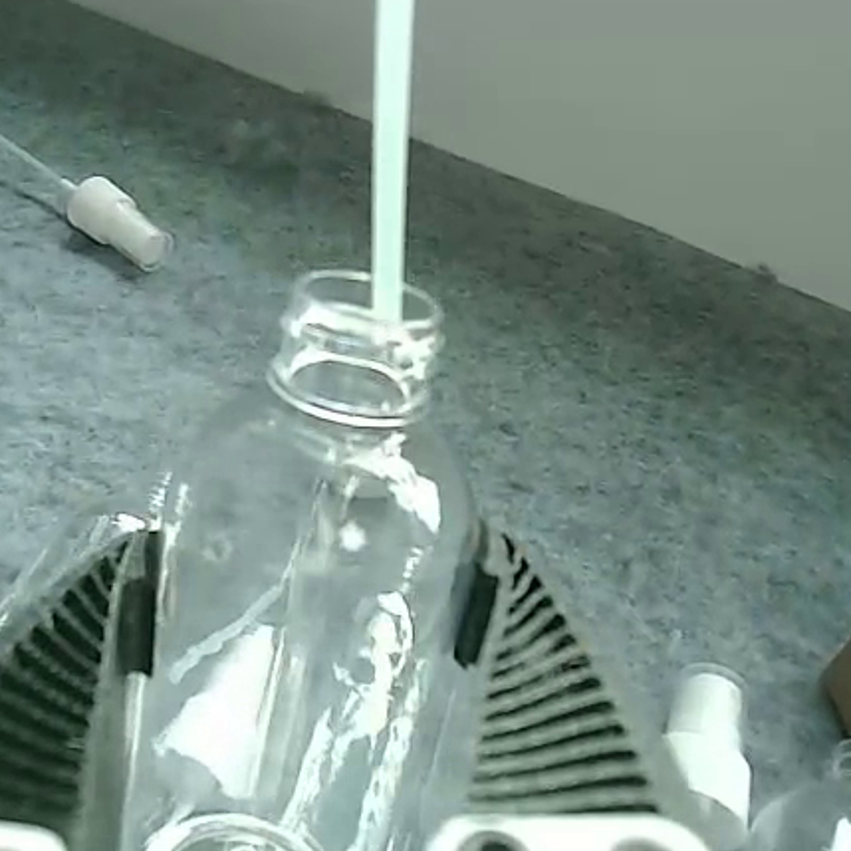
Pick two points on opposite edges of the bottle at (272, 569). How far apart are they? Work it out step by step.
True span ~ 4.1 cm
Opposite edges: (162, 557), (462, 590)
Apparent span = sqrt((462 - 162)**2 + (590 - 557)**2) = 302 px
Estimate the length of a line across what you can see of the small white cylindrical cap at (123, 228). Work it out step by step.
True span ~ 4.3 cm
Opposite edges: (76, 190), (161, 259)
Apparent span = sqrt((161 - 76)**2 + (259 - 190)**2) = 109 px
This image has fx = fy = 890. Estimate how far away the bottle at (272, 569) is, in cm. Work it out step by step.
Distance = focal length * true span / apparent span = 890 * 4.1 / 302 = 12.1 cm
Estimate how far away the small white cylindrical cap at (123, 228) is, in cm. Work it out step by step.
Distance = focal length * true span / apparent span = 890 * 4.3 / 109 = 35.1 cm
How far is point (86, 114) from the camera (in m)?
0.449
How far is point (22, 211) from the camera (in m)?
0.374
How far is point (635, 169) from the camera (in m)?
0.439
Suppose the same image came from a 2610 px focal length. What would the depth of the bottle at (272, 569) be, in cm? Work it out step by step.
Distance = focal length * true span / apparent span = 2610 * 4.1 / 302 = 35.4 cm
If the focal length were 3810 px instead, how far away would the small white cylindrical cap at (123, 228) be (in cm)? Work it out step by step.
Distance = focal length * true span / apparent span = 3810 * 4.3 / 109 = 150.3 cm
